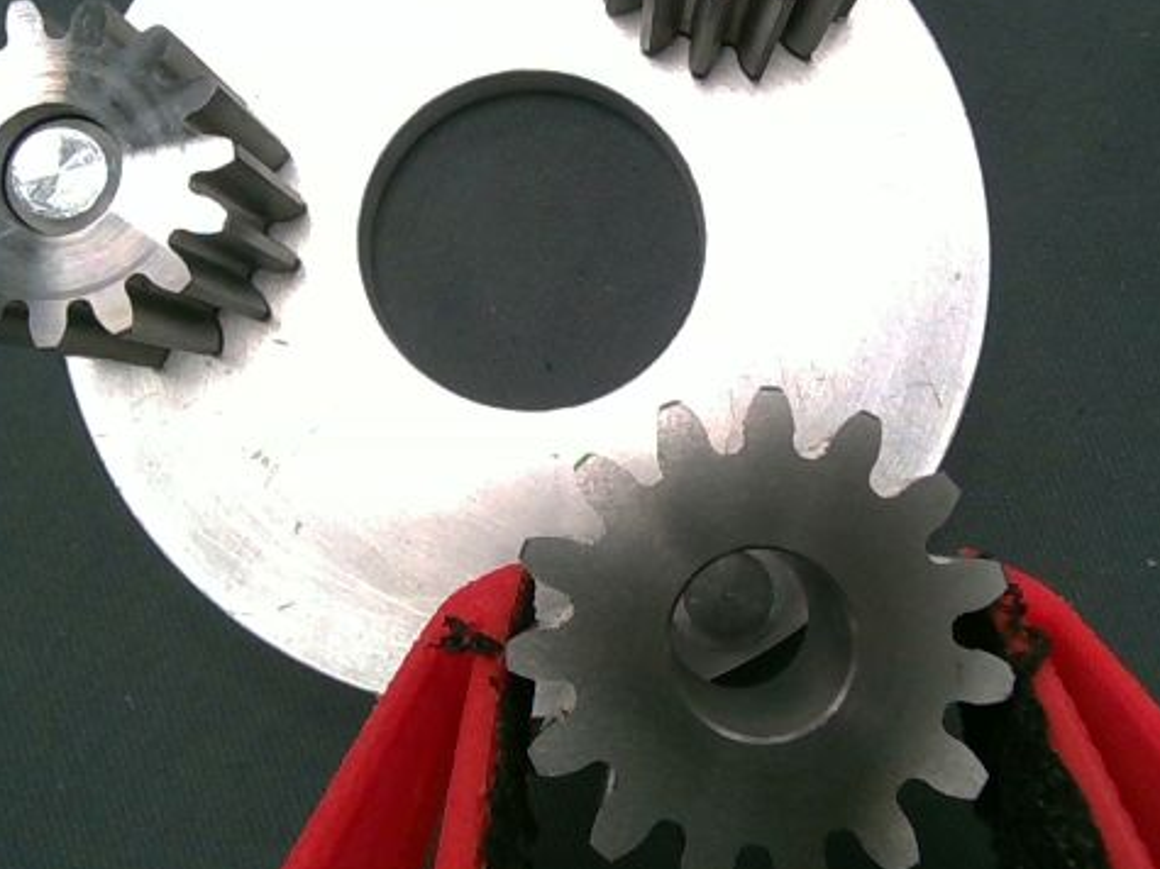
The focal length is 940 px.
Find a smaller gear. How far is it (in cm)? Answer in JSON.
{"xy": [96, 198], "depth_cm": 11.2}
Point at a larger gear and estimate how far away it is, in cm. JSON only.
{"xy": [775, 762], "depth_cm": 7.6}
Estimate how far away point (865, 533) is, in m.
0.079
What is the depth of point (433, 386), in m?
0.138
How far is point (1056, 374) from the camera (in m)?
0.151
